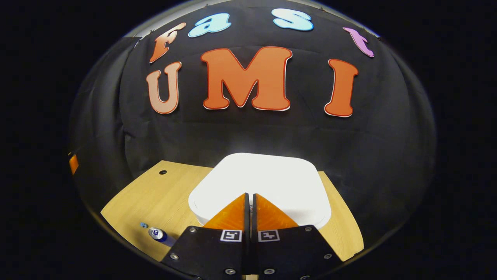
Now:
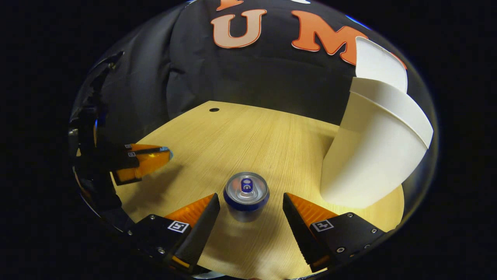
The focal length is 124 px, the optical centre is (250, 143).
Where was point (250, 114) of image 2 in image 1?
[186, 176]
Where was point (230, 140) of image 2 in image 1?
[167, 203]
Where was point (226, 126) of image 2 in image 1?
[167, 190]
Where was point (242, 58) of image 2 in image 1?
[173, 124]
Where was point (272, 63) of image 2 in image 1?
[195, 127]
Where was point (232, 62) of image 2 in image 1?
[168, 127]
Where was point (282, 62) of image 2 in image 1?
[201, 125]
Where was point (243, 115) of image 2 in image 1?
[181, 177]
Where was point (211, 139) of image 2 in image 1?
[156, 201]
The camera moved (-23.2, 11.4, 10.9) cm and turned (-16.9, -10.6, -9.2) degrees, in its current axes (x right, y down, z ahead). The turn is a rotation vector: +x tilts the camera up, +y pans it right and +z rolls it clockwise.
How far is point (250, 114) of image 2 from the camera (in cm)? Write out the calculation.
Match in image 1: (186, 176)
Lens distortion: too large to triangulate
Depth by eye ≈ 54.4 cm
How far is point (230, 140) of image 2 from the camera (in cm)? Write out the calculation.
Match in image 1: (167, 203)
Lens distortion: too large to triangulate
Depth by eye ≈ 38.0 cm
